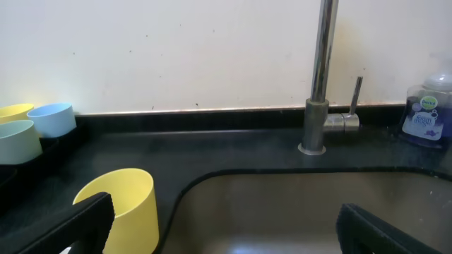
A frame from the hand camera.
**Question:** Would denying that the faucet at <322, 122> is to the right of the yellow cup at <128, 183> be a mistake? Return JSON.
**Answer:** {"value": "yes"}

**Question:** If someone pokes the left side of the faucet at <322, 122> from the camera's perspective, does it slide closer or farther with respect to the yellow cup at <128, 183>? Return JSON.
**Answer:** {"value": "farther"}

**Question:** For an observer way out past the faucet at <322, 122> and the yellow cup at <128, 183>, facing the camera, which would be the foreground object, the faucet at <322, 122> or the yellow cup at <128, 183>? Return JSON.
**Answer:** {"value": "the faucet"}

